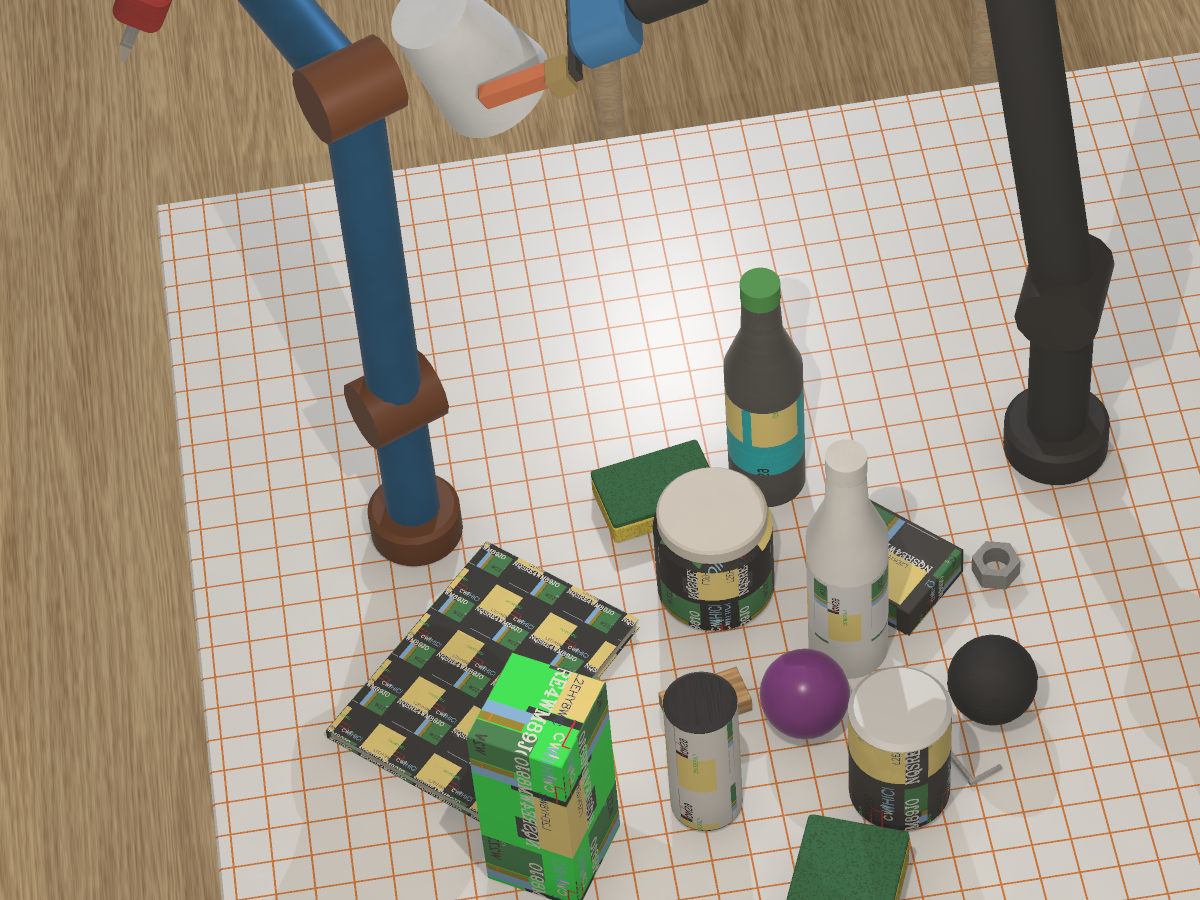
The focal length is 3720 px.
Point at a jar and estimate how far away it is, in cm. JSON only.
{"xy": [713, 549], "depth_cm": 275.2}
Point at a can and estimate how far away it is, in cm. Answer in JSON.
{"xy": [899, 748], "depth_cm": 262.1}
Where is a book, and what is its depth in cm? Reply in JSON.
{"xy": [465, 663], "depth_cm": 280.8}
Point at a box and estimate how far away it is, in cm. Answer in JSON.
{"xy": [544, 778], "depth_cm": 255.8}
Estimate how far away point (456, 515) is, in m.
2.871
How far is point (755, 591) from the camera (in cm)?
280.1
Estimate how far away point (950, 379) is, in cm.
296.8
